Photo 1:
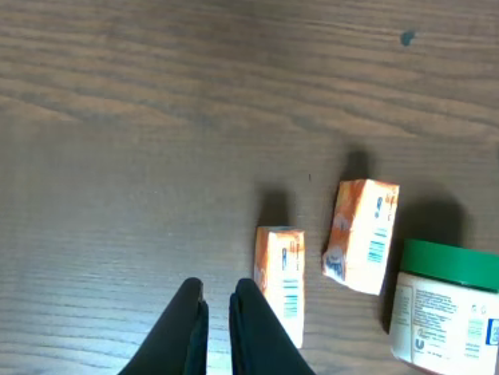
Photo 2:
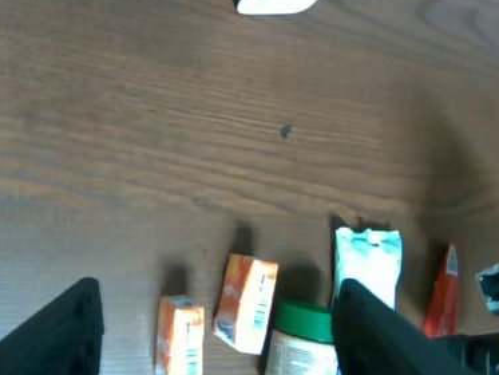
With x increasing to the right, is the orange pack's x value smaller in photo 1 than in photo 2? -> no
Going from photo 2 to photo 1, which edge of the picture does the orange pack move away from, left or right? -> left
